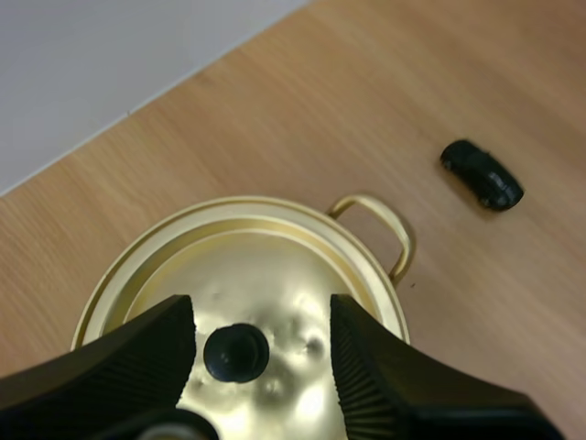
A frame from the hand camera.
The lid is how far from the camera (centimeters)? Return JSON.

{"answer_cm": 19.9}

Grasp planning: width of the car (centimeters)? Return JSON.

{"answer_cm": 2.9}

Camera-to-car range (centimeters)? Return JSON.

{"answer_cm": 26.7}

